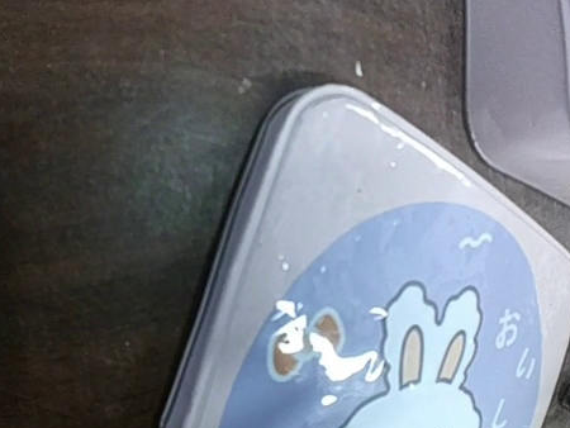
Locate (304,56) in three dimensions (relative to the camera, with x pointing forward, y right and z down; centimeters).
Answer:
(11.8, 0.6, -4.6)

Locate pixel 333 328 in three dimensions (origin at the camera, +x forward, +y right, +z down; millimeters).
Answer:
(112, 13, 31)

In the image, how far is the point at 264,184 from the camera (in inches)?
4.02

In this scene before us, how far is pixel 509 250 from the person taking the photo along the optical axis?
151 mm

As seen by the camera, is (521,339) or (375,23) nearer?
(375,23)

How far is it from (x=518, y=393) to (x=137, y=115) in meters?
0.189

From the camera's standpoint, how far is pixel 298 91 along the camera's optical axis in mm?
114

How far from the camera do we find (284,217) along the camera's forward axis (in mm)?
105

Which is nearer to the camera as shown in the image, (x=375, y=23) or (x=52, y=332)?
(x=52, y=332)

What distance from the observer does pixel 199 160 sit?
0.340ft

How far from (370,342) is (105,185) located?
8.4cm

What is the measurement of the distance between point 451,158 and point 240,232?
0.076 m

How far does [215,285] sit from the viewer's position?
0.329 ft

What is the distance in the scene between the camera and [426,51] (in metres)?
0.141

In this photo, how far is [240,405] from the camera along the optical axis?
0.100m

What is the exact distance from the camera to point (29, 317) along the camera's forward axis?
8.3 centimetres

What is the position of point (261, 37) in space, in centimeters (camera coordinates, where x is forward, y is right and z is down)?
(11.1, -0.6, -4.9)

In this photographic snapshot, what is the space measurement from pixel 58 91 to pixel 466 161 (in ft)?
0.448

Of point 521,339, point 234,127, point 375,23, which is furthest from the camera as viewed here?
point 521,339

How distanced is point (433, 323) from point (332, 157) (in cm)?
6.6

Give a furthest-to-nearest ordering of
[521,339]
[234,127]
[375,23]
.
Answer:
[521,339], [375,23], [234,127]

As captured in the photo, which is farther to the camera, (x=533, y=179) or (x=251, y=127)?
(x=533, y=179)

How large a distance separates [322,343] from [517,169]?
0.107 metres
